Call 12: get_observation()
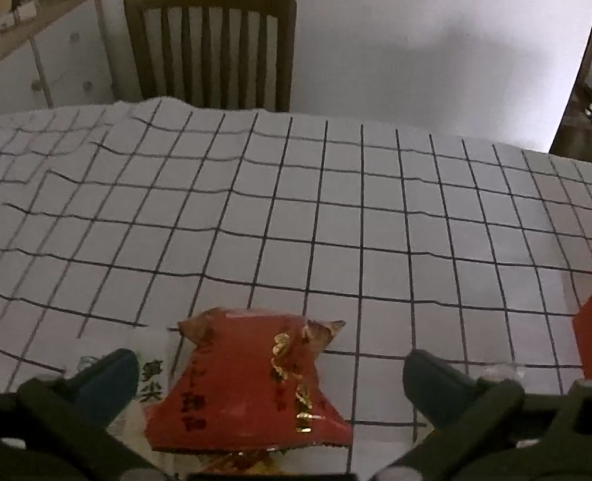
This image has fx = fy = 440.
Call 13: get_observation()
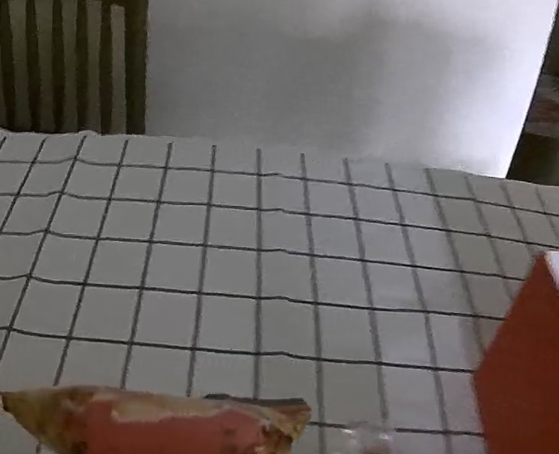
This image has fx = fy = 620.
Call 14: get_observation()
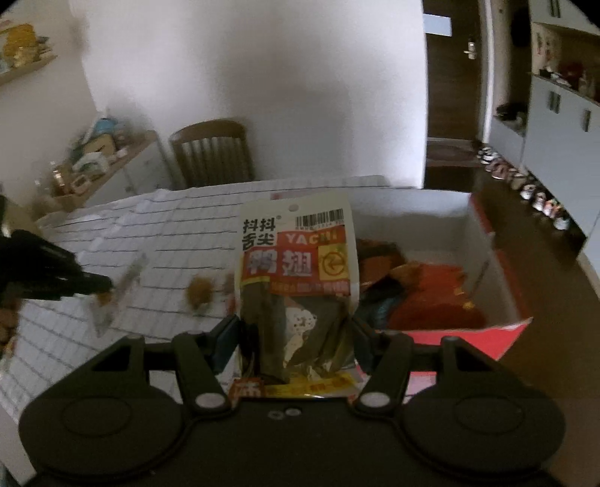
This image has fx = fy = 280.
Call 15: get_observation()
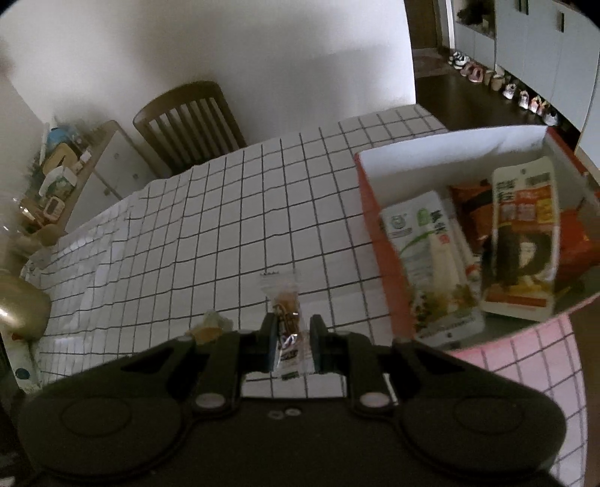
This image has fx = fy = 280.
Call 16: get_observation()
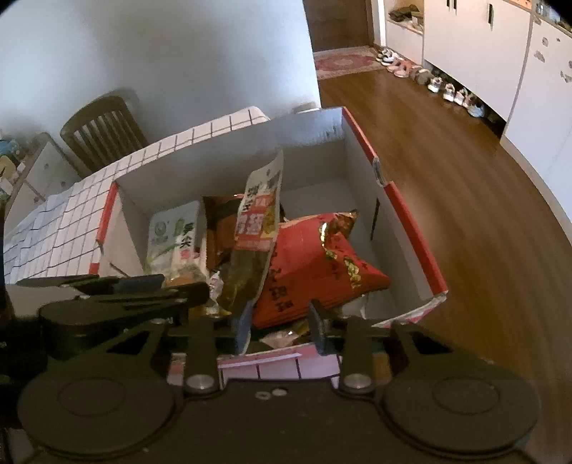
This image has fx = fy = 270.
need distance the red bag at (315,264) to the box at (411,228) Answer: about 2.8 in
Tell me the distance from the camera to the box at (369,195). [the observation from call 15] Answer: about 10.1 in
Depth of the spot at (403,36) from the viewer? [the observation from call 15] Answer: about 31.3 in
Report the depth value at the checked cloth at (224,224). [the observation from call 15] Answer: about 16.8 in
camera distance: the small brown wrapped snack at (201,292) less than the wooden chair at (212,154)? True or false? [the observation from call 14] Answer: true
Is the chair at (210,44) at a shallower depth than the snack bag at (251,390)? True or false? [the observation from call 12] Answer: false
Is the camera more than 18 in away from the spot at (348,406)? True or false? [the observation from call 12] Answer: false
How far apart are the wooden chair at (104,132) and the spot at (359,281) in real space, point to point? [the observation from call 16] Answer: about 50.0 in
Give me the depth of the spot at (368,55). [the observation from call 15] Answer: about 34.4 in
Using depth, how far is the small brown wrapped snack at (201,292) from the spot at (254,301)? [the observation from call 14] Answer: about 10.7 in
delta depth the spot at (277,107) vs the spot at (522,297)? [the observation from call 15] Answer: about 34.1 in
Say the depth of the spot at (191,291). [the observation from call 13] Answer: about 15.7 in
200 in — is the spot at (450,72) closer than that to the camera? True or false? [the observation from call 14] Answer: true
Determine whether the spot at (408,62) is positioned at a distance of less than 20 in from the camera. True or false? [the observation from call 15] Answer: false
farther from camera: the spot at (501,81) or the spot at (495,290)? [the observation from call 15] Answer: the spot at (501,81)
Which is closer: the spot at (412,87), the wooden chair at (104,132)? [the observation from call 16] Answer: the wooden chair at (104,132)
